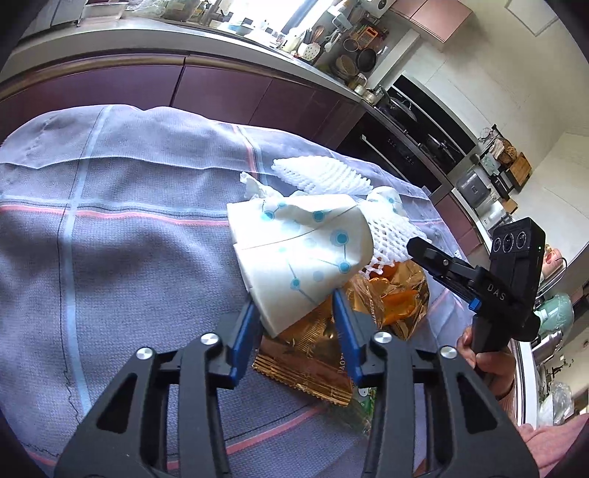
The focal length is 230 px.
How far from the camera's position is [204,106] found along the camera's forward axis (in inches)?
19.30

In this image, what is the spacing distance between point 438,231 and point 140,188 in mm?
603

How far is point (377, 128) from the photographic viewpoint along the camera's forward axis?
1.42m

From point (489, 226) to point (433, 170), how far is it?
624mm

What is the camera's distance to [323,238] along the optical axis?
0.12 meters

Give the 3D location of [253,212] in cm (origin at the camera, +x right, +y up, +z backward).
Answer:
(-2.7, 1.6, -13.9)

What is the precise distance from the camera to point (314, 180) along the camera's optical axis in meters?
0.22

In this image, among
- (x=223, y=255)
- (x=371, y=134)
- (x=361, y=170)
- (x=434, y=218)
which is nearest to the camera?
(x=223, y=255)

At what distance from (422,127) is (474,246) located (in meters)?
1.01

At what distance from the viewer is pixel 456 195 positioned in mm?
1319

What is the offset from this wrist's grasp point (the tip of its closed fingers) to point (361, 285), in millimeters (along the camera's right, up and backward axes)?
(44, 2, -18)

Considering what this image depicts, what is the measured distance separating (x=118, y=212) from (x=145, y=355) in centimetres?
10.2

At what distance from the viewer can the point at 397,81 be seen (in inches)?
59.15

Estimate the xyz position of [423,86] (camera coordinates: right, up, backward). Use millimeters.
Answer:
(1108, 1330, -1423)

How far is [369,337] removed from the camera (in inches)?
3.12

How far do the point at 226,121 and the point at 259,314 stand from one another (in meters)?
0.68

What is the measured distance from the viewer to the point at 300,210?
133 millimetres

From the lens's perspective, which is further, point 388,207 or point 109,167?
point 388,207

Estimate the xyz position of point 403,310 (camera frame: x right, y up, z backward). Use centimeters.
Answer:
(10.4, -7.1, -19.7)

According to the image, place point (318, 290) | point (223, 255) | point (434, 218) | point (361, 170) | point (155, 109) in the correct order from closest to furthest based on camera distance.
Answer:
point (318, 290)
point (223, 255)
point (155, 109)
point (361, 170)
point (434, 218)

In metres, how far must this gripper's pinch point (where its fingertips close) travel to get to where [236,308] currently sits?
0.04

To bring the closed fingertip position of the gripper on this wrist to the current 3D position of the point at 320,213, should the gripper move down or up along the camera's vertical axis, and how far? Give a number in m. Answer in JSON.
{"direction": "up", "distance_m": 0.049}

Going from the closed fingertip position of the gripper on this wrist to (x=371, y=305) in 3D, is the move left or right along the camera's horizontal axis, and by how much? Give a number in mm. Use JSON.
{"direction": "right", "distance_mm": 52}

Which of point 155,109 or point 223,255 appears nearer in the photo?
point 223,255

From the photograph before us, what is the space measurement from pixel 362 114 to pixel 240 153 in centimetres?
152.5

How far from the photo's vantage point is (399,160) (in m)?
1.46
